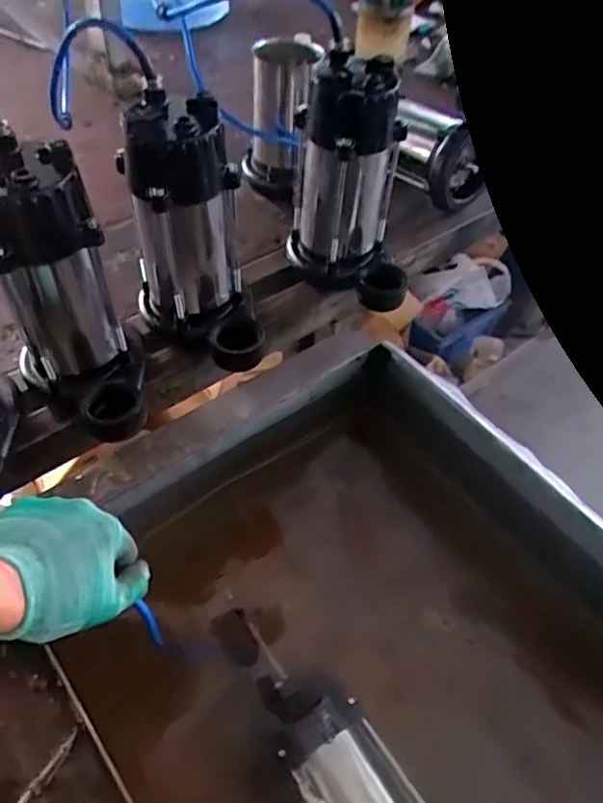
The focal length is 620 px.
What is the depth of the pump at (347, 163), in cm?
66.6
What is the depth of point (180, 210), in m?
0.544
